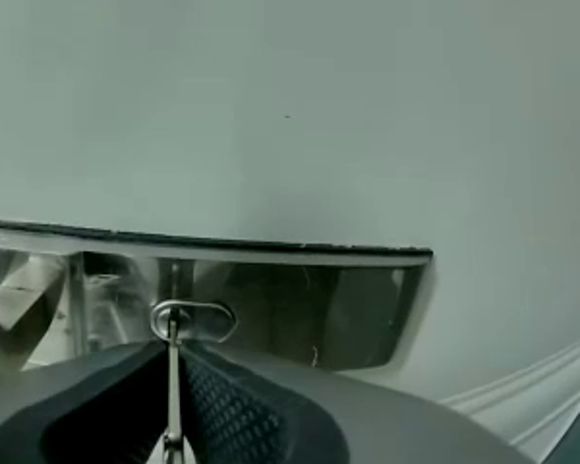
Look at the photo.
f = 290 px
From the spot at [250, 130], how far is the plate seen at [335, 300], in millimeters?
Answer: 92 mm or so.
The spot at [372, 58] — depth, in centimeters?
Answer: It's about 12.4 cm away.
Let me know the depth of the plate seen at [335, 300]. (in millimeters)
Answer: The plate seen at [335, 300] sits about 151 mm away.
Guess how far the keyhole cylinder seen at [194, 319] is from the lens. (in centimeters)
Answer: 12.4 cm from the camera.
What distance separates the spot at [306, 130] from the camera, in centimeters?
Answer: It's roughly 12.3 cm from the lens.
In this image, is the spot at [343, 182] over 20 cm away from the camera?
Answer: no
